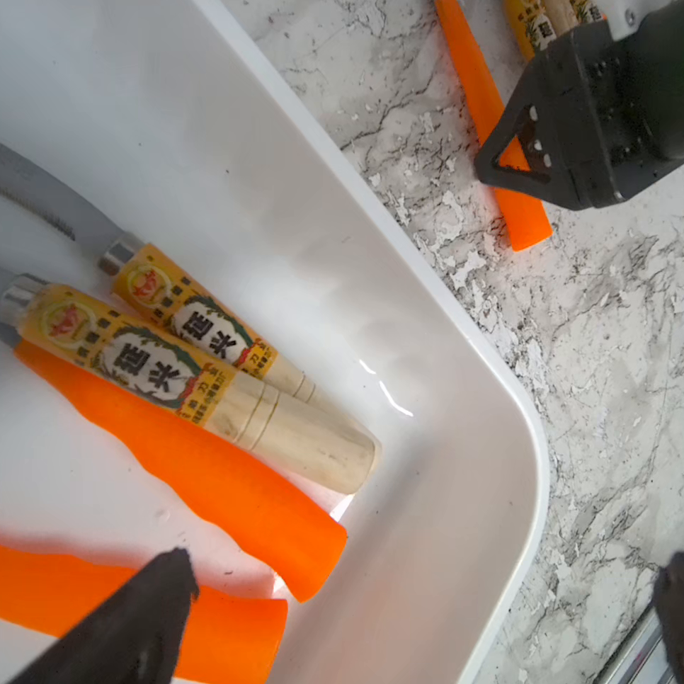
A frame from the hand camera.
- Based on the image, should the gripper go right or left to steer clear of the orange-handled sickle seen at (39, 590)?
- right
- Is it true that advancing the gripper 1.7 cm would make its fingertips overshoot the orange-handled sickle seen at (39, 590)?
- no
